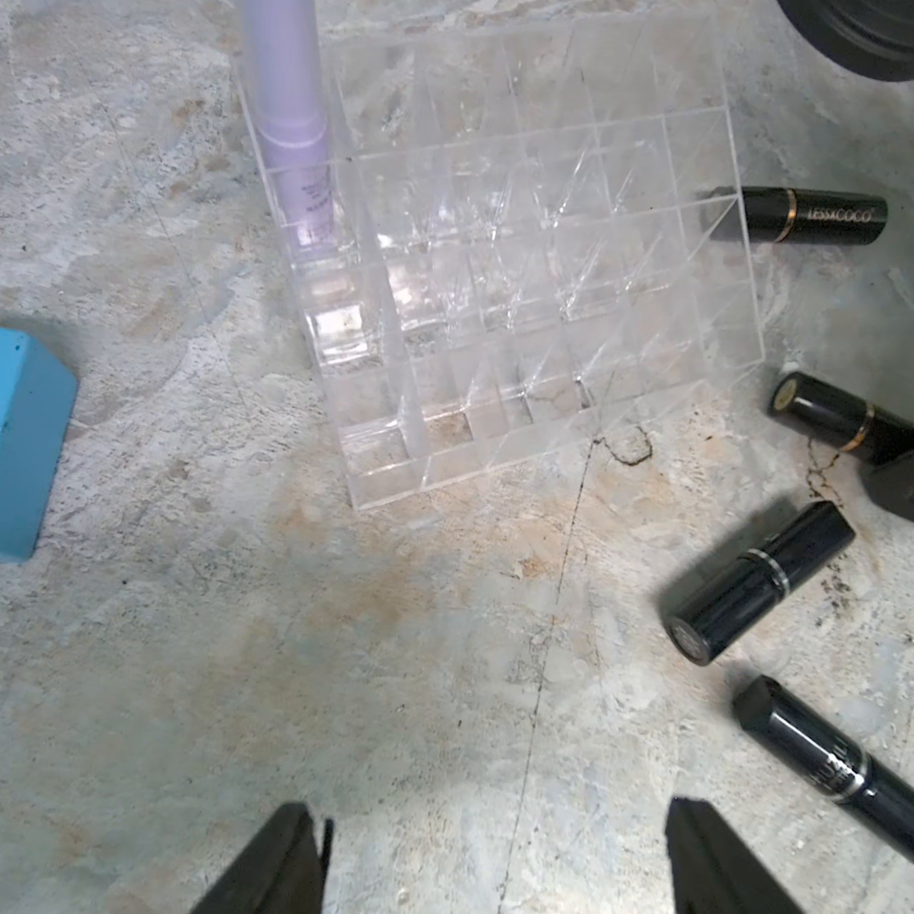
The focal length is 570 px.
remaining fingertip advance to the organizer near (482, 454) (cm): 13.0
